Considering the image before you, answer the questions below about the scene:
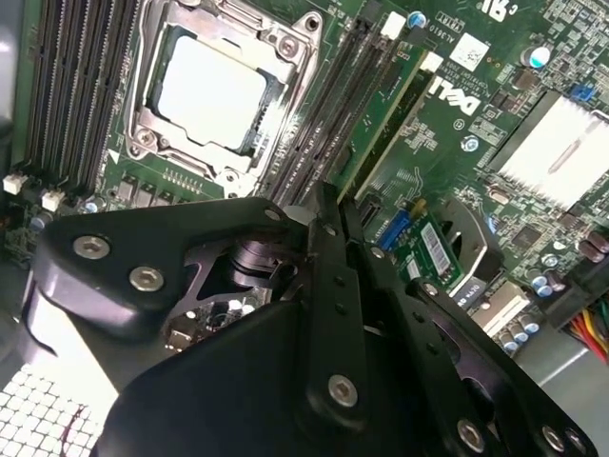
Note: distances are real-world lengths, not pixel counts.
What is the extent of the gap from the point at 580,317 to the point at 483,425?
17.5 centimetres

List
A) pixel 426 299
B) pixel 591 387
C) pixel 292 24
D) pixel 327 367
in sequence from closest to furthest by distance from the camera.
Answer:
1. pixel 327 367
2. pixel 426 299
3. pixel 292 24
4. pixel 591 387

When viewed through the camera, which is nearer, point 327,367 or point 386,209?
point 327,367

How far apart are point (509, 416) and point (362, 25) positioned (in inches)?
5.90

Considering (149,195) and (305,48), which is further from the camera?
(149,195)

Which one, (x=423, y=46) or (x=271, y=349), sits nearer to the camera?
(x=271, y=349)

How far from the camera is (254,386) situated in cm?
6.6

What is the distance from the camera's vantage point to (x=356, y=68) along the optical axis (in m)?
0.169

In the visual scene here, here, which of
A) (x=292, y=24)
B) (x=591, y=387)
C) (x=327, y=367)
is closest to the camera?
(x=327, y=367)

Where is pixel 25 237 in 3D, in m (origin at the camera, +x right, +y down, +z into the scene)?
(-0.173, 0.007, 0.232)

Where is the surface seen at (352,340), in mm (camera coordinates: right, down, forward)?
(10, 24, 78)

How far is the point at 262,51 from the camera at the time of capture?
6.49 inches

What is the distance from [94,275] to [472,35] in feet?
0.562

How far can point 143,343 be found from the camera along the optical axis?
0.072m

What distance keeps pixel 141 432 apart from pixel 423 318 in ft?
0.230

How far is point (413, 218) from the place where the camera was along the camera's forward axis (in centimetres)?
19.3

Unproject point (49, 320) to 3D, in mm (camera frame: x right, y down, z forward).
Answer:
(-49, 18, 72)

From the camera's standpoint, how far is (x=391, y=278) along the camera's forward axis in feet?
0.391

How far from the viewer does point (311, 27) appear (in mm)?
163

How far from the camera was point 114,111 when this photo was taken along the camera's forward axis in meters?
0.188

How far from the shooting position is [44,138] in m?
0.197

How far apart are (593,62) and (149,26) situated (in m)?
0.195

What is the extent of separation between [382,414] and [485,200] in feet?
0.523
